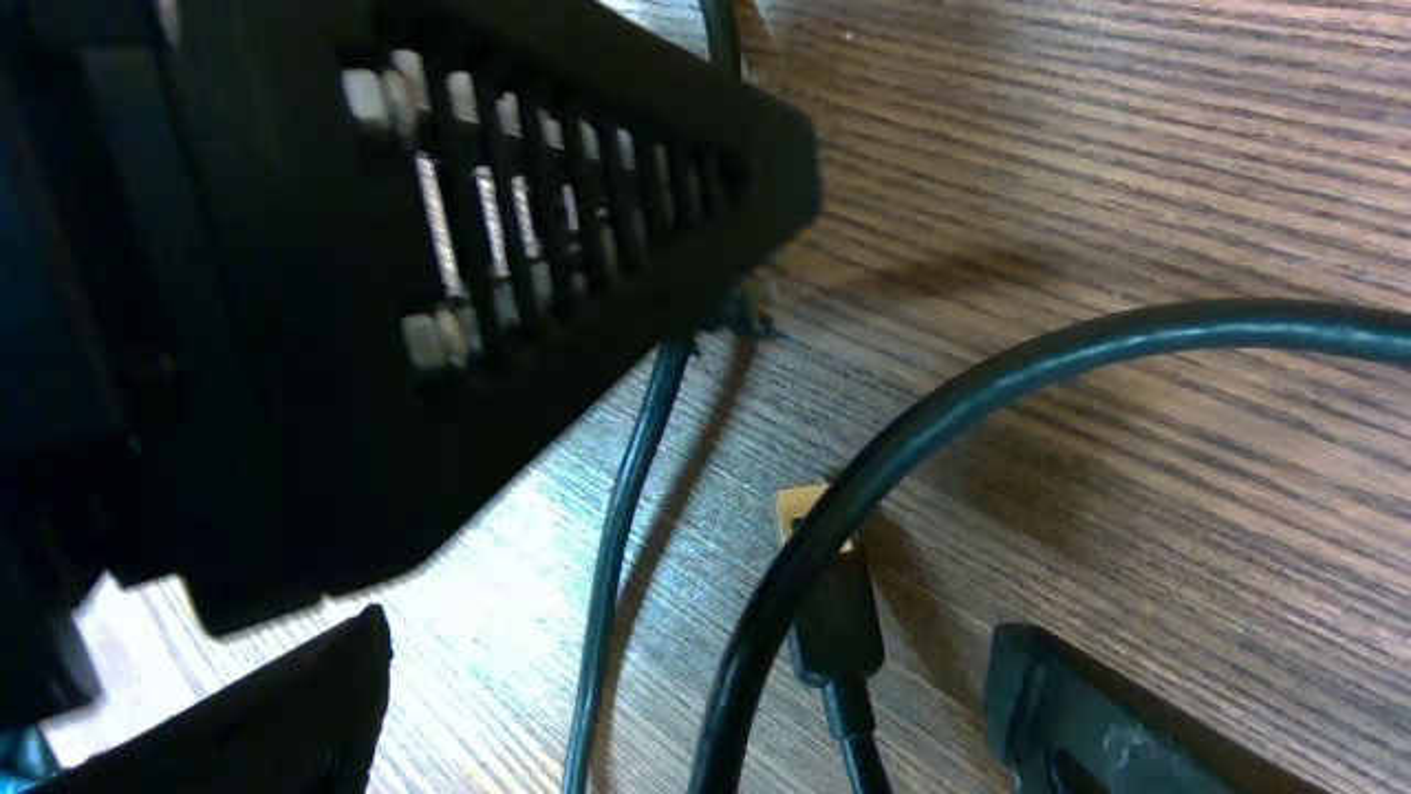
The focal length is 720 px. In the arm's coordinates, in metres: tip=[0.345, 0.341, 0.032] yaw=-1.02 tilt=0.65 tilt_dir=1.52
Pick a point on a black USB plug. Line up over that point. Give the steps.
Black USB plug: pixel (834, 636)
Spot straight below the gripper: (780, 599)
Error right in the image ≈ 0.009 m
Error up in the image ≈ -0.005 m
Image right, in the arm's axes = (cos(yaw), sin(yaw)) = (cos(-1.02), sin(-1.02)) = (0.523, -0.852)
Image up, in the arm's axes = (-sin(yaw), cos(yaw)) = (0.852, 0.523)
Move = error right * image right + error up * image up = 0.009 * (0.523, -0.852) + (-0.005) * (0.852, 0.523) = (0.000, -0.010) m
New position = tip + move = (0.345, 0.341) + (0.000, -0.010) = (0.345, 0.331) m
Length of the move = sqrt(0.000^2 + (-0.010)^2) = 0.010 m
Lined up before the move (within 0.02 m)? 0.010 < 0.02, so yes
